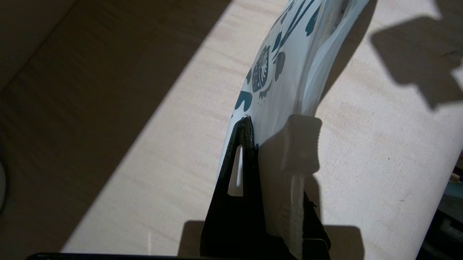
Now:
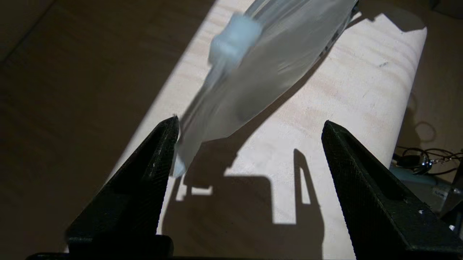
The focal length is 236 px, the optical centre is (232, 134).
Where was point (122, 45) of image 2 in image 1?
[145, 30]
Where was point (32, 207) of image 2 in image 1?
[49, 185]
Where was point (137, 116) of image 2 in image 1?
[152, 103]
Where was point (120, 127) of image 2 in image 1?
[135, 113]
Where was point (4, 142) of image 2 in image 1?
[33, 121]
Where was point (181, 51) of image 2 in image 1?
[204, 36]
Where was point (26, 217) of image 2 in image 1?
[43, 195]
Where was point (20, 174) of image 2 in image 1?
[43, 153]
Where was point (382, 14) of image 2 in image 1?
out of view
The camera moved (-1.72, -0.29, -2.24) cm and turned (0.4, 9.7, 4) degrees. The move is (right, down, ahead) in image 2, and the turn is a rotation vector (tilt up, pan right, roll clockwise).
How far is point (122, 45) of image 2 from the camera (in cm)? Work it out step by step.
Same point in image 1: (145, 30)
Lens distortion: small
With the camera's turn undone = (145, 30) rotated by (-0.4, -9.7, -4) degrees = (89, 31)
Shift in x = 89 - 122 = -33 px
Pixels from centre = 89 - 232 = -143 px
Depth = (focal length * move right - pixels from centre * move ahead) / shift = (236 * (-1.72) - (-143) * (-2.24)) / (-33) = (-405.92 - 320.32) / (-33) = -726.24 / (-33) = 22.0 cm
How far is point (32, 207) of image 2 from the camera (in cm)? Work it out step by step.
Same point in image 1: (49, 185)
Lens distortion: small
With the camera's turn undone = (49, 185) rotated by (-0.4, -9.7, -4) degrees = (-21, 212)
Shift in x = -21 - 32 = -53 px
Pixels from centre = -21 - 232 = -253 px
Depth = (focal length * move right - pixels from centre * move ahead) / shift = (236 * (-1.72) - (-253) * (-2.24)) / (-53) = (-405.92 - 566.72) / (-53) = -972.64 / (-53) = 18.4 cm
